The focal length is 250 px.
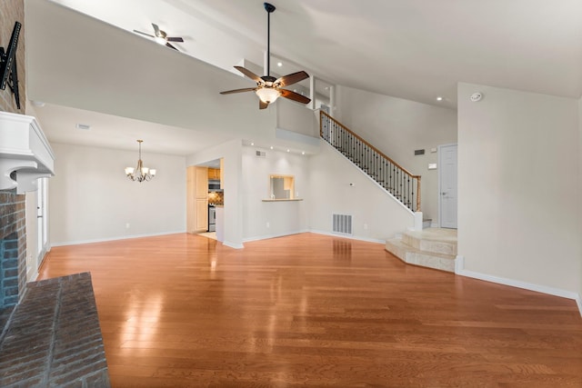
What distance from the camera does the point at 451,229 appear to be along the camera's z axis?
5938mm

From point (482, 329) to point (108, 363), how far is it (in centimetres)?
315

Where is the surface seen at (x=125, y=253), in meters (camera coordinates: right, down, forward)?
(-3.43, 1.23, 5.13)

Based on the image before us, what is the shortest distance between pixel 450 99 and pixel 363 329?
174 inches

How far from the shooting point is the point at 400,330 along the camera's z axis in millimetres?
2273

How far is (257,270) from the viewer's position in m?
4.05

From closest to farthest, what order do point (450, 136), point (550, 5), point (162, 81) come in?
point (550, 5) < point (162, 81) < point (450, 136)

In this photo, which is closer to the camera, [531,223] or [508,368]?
[508,368]

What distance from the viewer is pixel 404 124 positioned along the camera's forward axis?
7160 mm

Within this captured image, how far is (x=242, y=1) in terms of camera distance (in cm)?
352

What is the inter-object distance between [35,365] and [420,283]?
3.81 metres

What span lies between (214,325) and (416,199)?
547 cm

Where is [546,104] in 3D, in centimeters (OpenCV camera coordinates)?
(324, -114, 312)

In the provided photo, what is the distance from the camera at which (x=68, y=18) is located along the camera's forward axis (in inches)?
130

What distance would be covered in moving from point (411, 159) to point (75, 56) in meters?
7.37

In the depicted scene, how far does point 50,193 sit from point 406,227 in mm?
8296

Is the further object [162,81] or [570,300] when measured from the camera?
[162,81]

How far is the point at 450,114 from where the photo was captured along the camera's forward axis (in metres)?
6.23

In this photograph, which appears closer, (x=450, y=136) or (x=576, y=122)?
(x=576, y=122)

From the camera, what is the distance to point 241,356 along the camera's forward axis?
1905 millimetres

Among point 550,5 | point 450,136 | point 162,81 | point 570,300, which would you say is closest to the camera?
point 550,5

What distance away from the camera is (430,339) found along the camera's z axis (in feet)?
6.97

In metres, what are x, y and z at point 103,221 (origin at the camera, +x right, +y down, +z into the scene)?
(-4.84, 0.70, 6.37)
